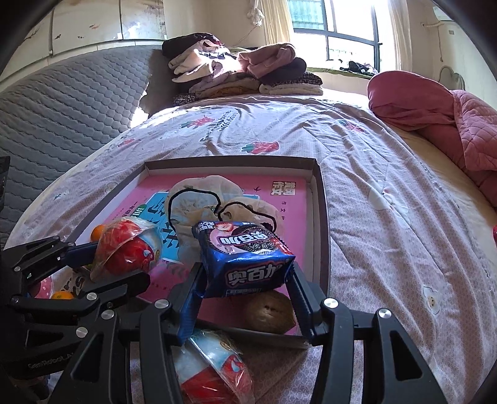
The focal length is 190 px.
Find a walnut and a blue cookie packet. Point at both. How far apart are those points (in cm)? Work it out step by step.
Walnut: at (269, 311), depth ≈ 10.2 cm
Blue cookie packet: at (245, 261), depth ≈ 9.5 cm
Offset in the image plane ≈ 3.5 cm
Depth offset = 10.2 - 9.5 = 0.7 cm
Straight-line distance = sqrt(offset in the image plane^2 + depth offset^2) = sqrt(3.5^2 + 0.7^2) = 3.6 cm
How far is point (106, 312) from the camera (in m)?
0.06
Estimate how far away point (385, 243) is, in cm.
15.7
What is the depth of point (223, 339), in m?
0.09
